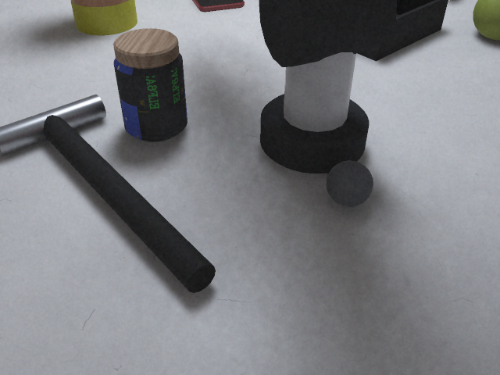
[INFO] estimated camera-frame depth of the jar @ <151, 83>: 0.482 metres.
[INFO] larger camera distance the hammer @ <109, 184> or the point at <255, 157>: The point at <255, 157>.
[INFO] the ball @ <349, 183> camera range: 0.428 metres.
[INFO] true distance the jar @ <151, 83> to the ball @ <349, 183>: 0.203 metres.
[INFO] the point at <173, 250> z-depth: 0.380 metres.
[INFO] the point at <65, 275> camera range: 0.393 metres.
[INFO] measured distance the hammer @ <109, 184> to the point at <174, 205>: 0.058 metres.
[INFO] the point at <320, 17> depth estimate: 0.399 metres.
